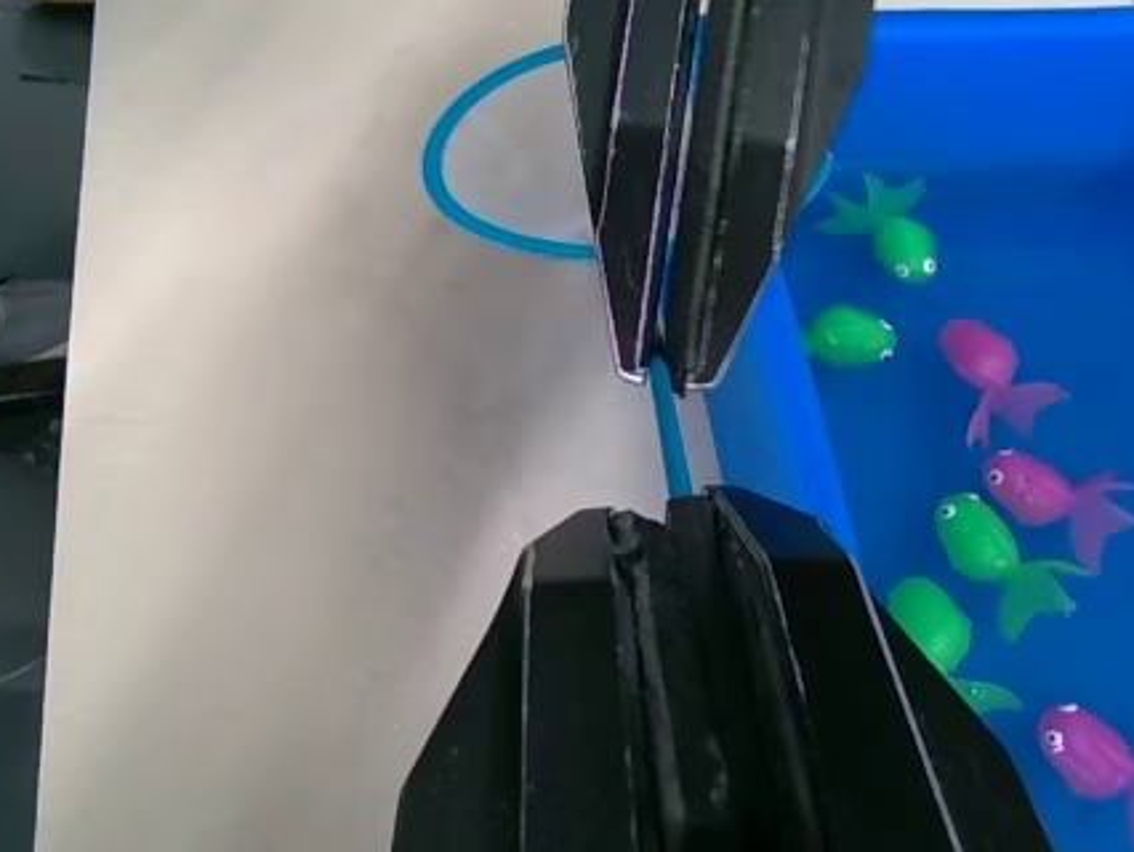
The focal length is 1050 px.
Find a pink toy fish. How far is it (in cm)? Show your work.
Pixel: (1023, 485)
Edges: (1001, 450), (1117, 531)
Span in the image = √((1117 − 1001)² + (531 − 450)²) = 141 px
True span ≈ 3.7 cm
Depth = focal length × true span ÷ span in the image = 1050 × 3.7 ÷ 141 = 27.6 cm
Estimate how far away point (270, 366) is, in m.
0.290
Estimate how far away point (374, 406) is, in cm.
28.6
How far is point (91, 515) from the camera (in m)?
0.261
